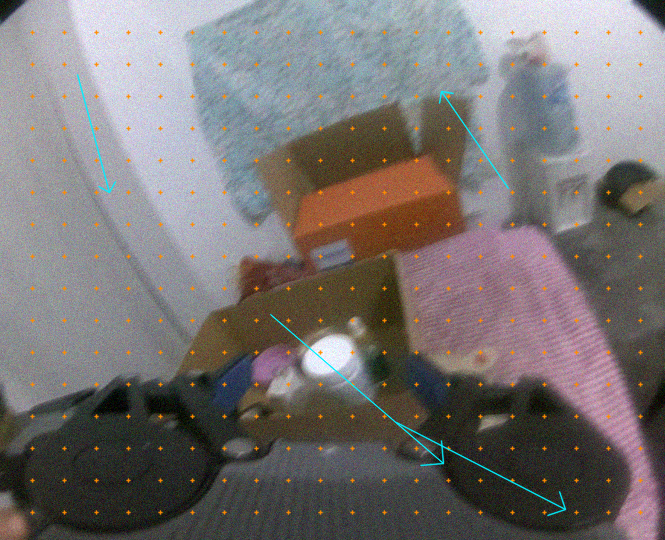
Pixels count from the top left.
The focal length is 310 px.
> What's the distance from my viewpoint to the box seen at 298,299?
Somewhere near 0.422 meters.
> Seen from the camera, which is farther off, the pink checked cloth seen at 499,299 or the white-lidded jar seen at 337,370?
The farther one is the pink checked cloth.
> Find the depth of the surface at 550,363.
Somewhere near 0.265 meters.
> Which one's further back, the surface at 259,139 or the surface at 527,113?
It would be the surface at 259,139.
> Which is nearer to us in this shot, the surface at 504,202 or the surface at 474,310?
Going with the surface at 474,310.
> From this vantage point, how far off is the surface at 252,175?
Approximately 1.377 meters.
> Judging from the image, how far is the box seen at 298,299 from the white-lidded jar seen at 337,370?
It comes to 0.174 meters.
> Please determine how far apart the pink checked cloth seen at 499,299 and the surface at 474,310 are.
Straight line: 0.039 meters.
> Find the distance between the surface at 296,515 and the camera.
Around 0.039 meters.
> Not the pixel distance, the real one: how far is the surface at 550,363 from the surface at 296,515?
They're about 0.335 meters apart.
